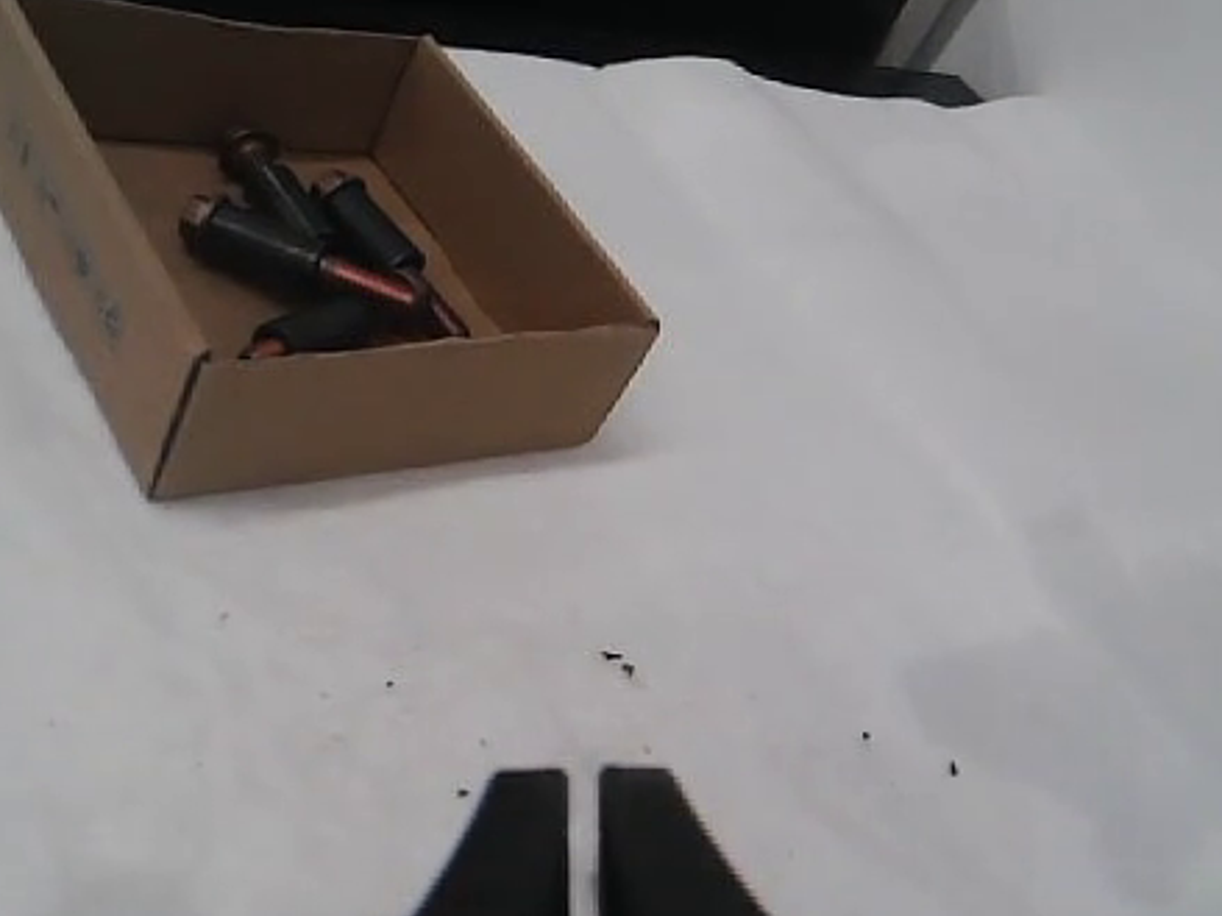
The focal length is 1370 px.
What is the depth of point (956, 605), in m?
0.463
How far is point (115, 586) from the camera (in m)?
0.320
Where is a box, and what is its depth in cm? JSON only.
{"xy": [101, 101], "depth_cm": 42.1}
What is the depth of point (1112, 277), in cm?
73.4
